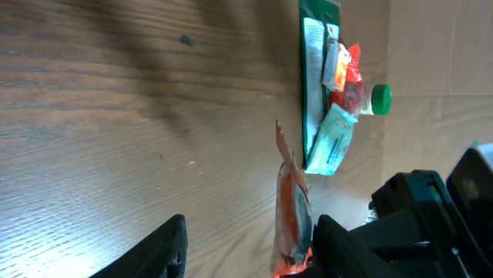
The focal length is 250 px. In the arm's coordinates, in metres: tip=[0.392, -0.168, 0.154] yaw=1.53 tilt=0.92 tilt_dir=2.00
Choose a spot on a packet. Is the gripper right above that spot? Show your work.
Packet: pixel (334, 137)
Where the gripper would land: (92, 167)
Offset right in the image ≈ 0.373 m
Offset up in the image ≈ 0.006 m
Image right, in the arm's axes = (cos(yaw), sin(yaw)) = (cos(1.53), sin(1.53)) = (0.041, 0.999)
Image up, in the arm's axes = (-sin(yaw), cos(yaw)) = (-0.999, 0.041)
Move = offset right · image right + offset up · image up = 0.373 · (0.041, 0.999) + 0.006 · (-0.999, 0.041) = (0.009, 0.373) m
Target = tip + move = (0.392, -0.168) + (0.009, 0.373) = (0.401, 0.205) m
Distance to move = √(0.009² + 0.373²) = 0.373 m
Lined up (within 0.02 m)? 0.373 ≥ 0.02, so no
